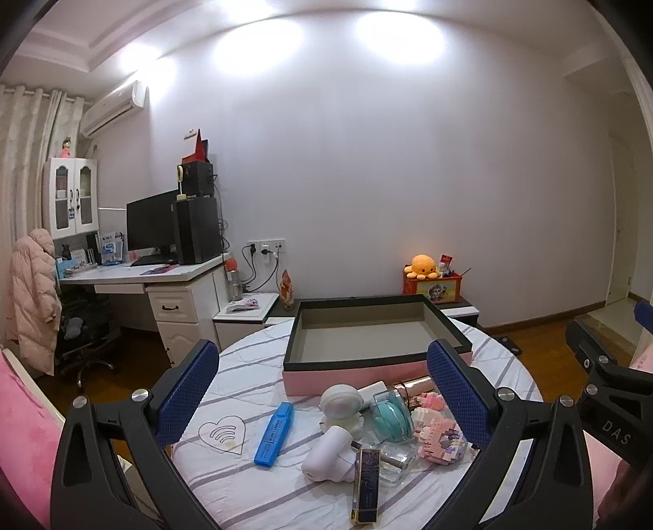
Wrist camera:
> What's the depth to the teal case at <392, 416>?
Approximately 23.3 cm
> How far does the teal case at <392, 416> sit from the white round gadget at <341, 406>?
Approximately 5.9 cm
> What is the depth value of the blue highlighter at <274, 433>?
Approximately 24.5 cm
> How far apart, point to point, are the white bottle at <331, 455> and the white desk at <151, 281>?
Approximately 126.1 cm
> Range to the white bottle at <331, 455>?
Approximately 18.7 cm
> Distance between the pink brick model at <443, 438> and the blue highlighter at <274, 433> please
Approximately 19.1 cm
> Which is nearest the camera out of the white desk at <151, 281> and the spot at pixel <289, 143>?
The white desk at <151, 281>
